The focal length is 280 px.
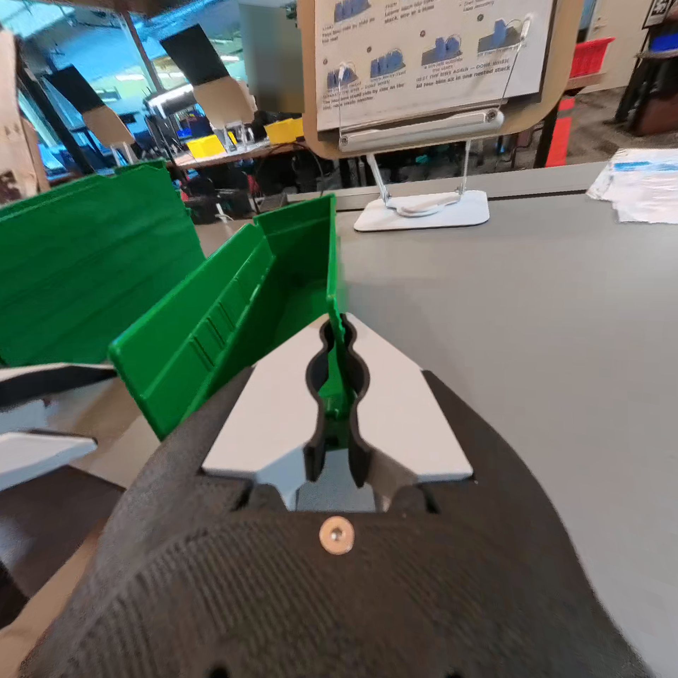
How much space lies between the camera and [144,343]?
142 mm

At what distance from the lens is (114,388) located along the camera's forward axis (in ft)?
1.010

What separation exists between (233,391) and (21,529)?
790 mm

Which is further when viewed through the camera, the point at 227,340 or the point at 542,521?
the point at 227,340

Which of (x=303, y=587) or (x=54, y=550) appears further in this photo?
(x=54, y=550)

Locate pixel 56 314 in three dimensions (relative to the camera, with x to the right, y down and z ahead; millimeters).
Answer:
(-296, -25, 298)

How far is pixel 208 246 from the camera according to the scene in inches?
23.76

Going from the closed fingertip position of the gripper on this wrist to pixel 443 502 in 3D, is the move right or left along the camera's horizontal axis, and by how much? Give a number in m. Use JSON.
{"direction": "right", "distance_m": 0.022}

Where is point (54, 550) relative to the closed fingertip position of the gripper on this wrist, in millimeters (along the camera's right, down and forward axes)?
(-570, 438, 417)

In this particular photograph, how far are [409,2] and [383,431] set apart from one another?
0.521 meters

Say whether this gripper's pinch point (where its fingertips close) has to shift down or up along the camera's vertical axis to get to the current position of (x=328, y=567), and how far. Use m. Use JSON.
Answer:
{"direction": "down", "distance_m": 0.051}

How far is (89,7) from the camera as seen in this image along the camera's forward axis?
4.820 metres

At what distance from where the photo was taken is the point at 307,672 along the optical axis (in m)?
0.037

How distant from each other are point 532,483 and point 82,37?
848.1 cm

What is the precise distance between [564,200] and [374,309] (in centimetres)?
39.2

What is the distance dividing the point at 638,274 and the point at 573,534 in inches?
11.30

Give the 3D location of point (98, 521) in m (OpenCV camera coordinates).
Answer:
(-0.270, 0.205, 0.320)

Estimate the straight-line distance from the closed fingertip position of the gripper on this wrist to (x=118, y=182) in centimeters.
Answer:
36.5

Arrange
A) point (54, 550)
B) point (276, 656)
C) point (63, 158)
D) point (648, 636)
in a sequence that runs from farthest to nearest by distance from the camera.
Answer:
point (63, 158) → point (54, 550) → point (648, 636) → point (276, 656)

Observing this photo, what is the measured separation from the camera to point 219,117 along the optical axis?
1.819m

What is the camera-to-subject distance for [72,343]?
0.316m

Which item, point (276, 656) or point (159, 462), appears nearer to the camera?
point (276, 656)

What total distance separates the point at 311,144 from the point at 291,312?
0.976 feet

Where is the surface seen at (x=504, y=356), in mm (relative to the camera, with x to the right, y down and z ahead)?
(143, 15, 246)

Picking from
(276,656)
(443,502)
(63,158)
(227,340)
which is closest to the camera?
(276,656)

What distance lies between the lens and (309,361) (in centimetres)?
9.7

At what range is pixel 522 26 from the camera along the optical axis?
1.044 feet
